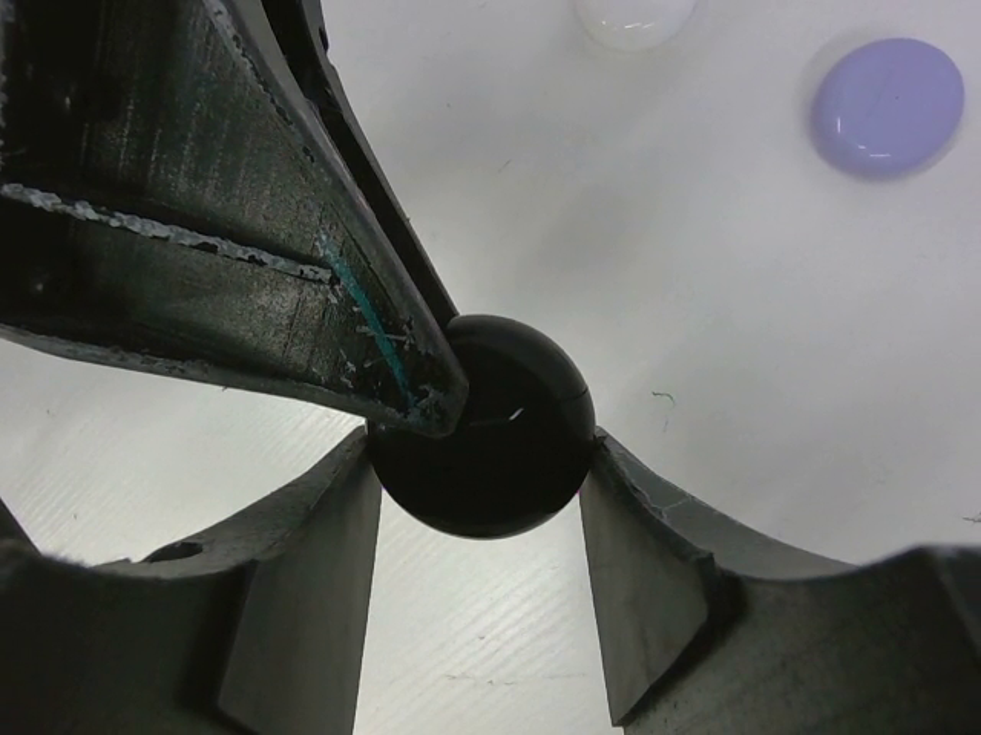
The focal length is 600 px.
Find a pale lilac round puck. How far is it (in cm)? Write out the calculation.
Pixel: (886, 111)
Opposite edges: (887, 40), (887, 176)
Apparent span = 176 - 40 = 136 px
Physical span ≈ 4.9 cm
Depth = focal length · physical span / apparent span = 600 · 4.9 / 136 = 21.6 cm
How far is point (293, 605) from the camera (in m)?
0.074
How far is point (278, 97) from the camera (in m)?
0.089
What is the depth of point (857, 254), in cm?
23.5
